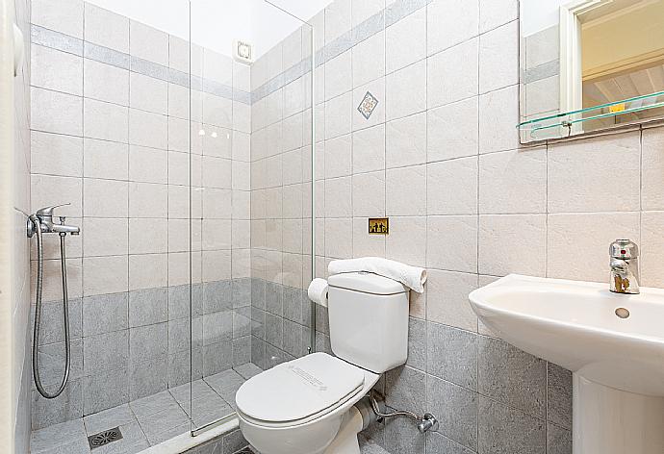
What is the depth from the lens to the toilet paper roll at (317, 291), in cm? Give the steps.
Edge pixels: (318, 277), (318, 305)
Real size across the line of sight ≈ 13.6 cm
Size in the image = 305 - 277 = 28 px
Focal length ≈ 350 px
Depth = focal length × real size / size in the image = 350 × 13.6 / 28 = 170.0 cm
